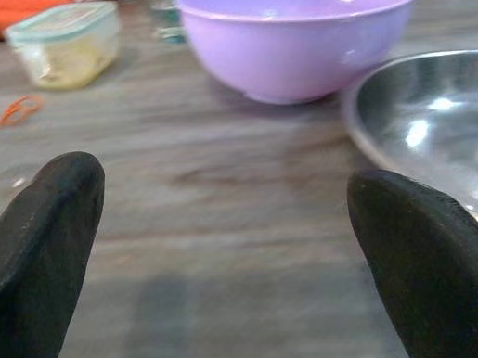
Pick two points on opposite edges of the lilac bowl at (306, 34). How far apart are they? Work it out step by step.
True span ≈ 11.4 cm
Endpoints: (190, 44), (406, 26)
Span in the image = √((406 − 190)² + (44 − 26)²) = 217 px
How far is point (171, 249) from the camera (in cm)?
15.0
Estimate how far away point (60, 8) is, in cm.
31.8
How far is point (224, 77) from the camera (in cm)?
22.1
